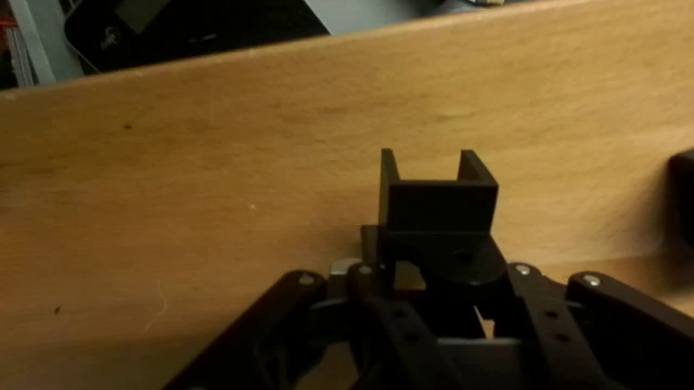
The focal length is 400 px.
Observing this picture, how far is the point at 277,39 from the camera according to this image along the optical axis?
0.914 ft

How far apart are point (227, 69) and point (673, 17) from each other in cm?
18.1

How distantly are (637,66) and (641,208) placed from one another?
0.205 ft

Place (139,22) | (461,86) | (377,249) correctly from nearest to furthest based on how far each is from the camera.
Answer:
(377,249) < (461,86) < (139,22)

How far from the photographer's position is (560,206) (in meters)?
0.182

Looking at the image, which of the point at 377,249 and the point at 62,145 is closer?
the point at 377,249

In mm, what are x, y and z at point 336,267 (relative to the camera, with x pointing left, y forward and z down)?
(4, 136, 24)

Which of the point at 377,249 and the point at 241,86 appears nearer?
the point at 377,249

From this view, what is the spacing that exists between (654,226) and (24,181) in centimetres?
29.9

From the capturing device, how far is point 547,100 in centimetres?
16.8

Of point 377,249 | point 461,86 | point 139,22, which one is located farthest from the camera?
point 139,22

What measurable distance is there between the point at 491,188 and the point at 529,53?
78 millimetres

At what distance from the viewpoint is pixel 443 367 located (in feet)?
0.251

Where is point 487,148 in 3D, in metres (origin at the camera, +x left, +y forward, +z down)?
(-0.062, 0.176, -0.022)

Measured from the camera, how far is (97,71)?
28.9 cm

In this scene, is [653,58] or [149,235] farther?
[149,235]

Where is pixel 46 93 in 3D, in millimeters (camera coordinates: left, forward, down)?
(137, 181, -47)

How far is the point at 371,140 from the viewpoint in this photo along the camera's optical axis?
0.584 ft

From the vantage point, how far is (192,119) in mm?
180

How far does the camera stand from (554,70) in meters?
0.165

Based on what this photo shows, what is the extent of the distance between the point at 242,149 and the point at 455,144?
3.80 inches

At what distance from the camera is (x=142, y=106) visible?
7.08 inches

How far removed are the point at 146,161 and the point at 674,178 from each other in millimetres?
239
